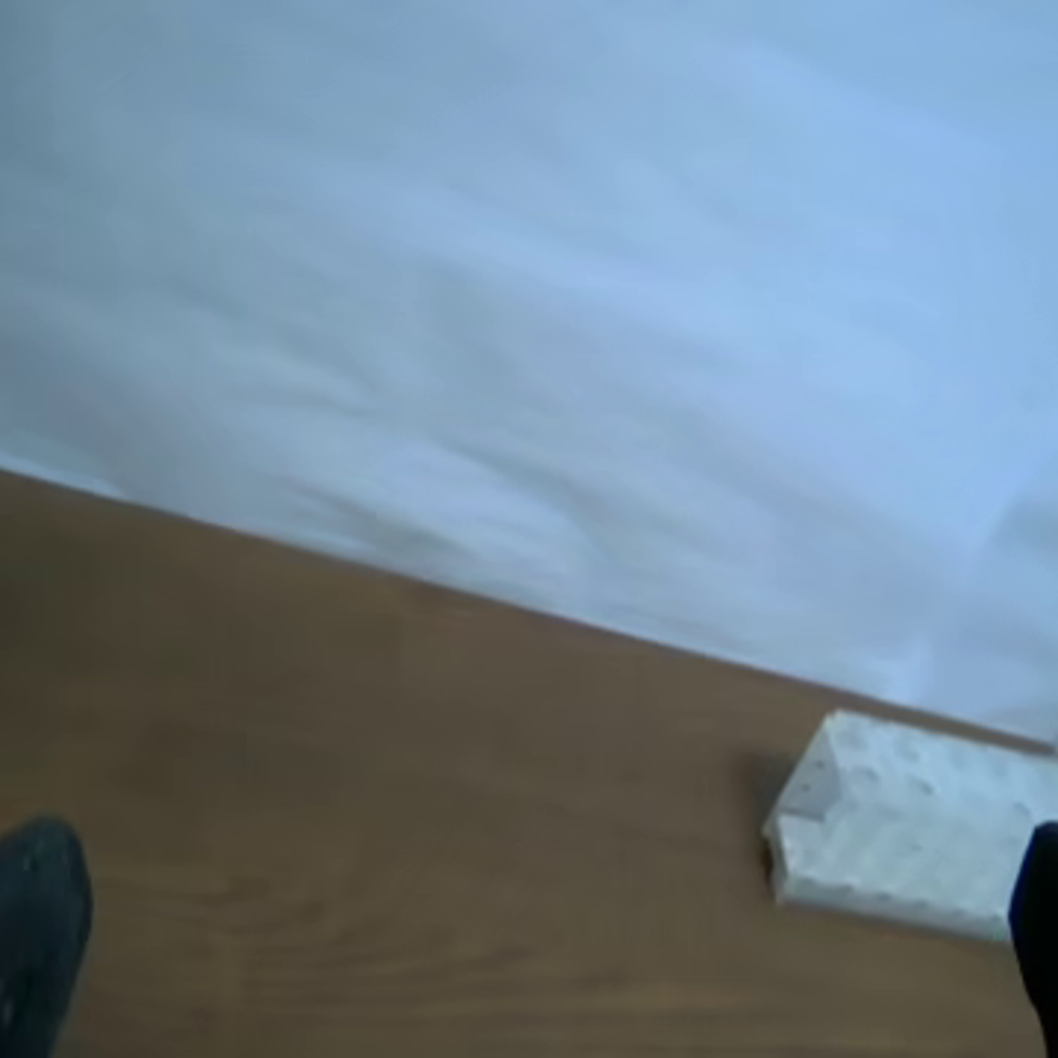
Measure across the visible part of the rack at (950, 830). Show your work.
Real span ≈ 10.3 cm
Edge pixels: (951, 931), (984, 745)
Apparent span = √((984 - 951)² + (931 - 745)²) = 189 px
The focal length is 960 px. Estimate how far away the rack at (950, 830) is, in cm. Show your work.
Depth = focal length · real span / apparent span = 960 · 10.3 / 189 = 52.3 cm
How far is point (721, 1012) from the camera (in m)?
0.45
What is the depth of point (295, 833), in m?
0.47
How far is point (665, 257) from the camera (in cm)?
53.7
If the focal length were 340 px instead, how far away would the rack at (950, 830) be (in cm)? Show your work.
Depth = focal length · real span / apparent span = 340 · 10.3 / 189 = 18.5 cm
